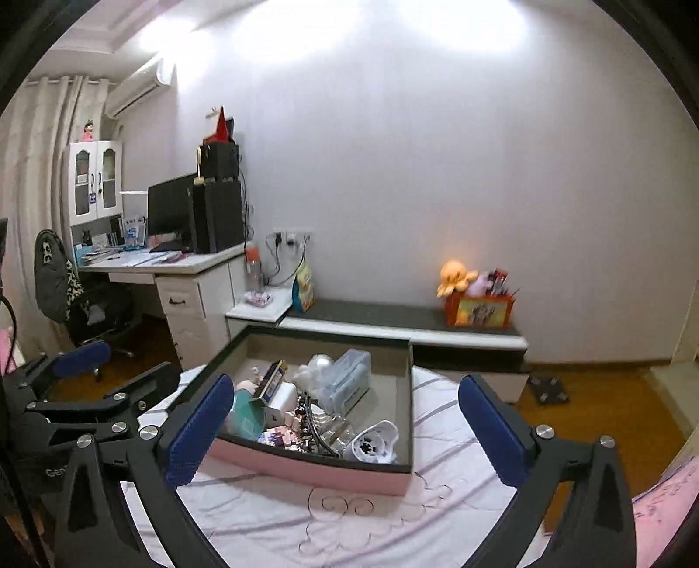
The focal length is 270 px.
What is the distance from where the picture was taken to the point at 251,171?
1317mm

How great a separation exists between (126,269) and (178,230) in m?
0.41

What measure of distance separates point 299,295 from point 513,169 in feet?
4.14

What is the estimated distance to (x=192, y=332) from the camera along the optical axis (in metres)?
1.13

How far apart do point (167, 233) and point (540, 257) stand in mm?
2177

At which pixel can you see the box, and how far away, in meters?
(306, 470), 0.216 meters

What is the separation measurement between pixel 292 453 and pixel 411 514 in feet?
0.42

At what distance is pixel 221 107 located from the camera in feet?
3.26

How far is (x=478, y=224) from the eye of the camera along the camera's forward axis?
1178mm

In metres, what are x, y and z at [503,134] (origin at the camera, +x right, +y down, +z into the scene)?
(0.794, -0.820, 0.980)

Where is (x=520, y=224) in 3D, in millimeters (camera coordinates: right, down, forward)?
(898, -380, 1121)

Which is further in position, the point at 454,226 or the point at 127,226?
the point at 127,226

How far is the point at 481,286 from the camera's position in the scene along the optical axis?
110.7 cm

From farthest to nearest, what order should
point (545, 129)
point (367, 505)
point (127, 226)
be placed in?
point (127, 226) > point (545, 129) > point (367, 505)

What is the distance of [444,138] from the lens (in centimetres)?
106.4

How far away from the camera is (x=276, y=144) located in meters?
1.24

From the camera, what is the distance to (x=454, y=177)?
44.32 inches

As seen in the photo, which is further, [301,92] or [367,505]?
[301,92]
